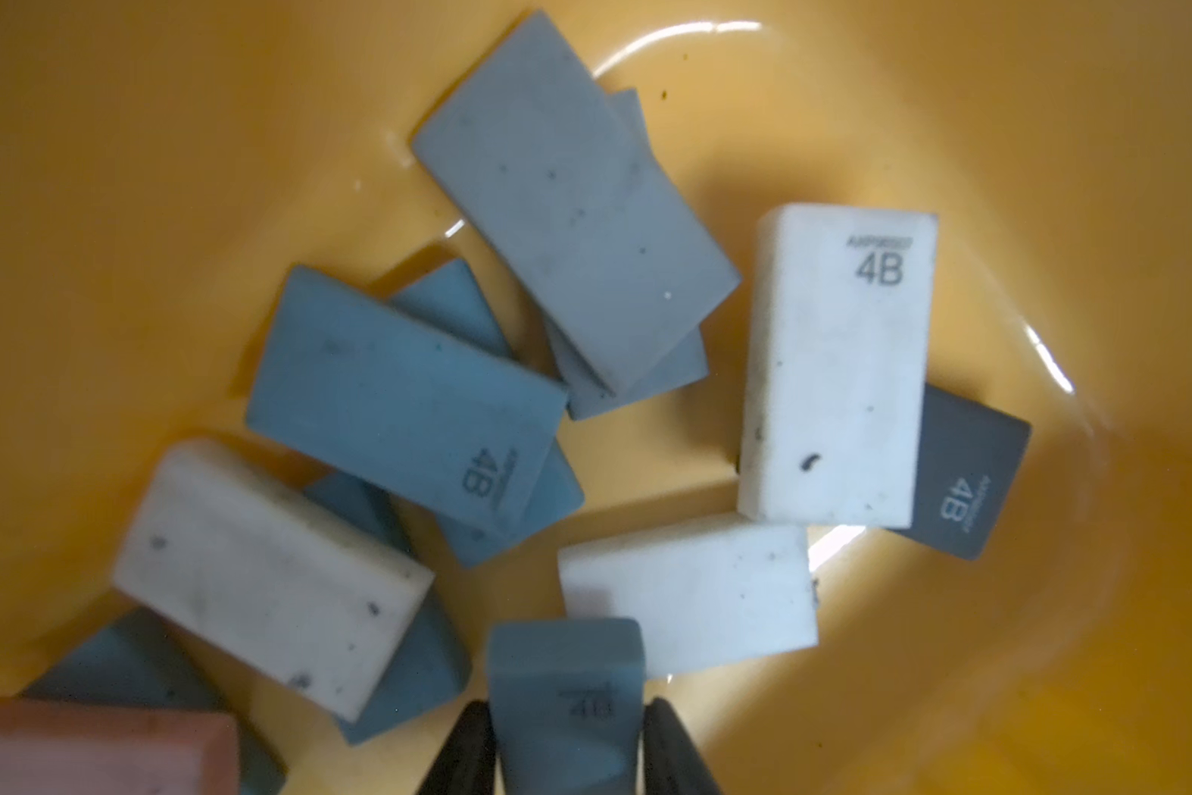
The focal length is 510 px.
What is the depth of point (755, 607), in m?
0.100
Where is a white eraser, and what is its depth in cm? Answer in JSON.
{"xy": [845, 261], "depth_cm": 7.8}
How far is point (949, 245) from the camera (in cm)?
9.5
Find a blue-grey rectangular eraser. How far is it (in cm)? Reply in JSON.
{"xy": [567, 669], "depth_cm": 7.9}
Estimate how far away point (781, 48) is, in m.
0.090
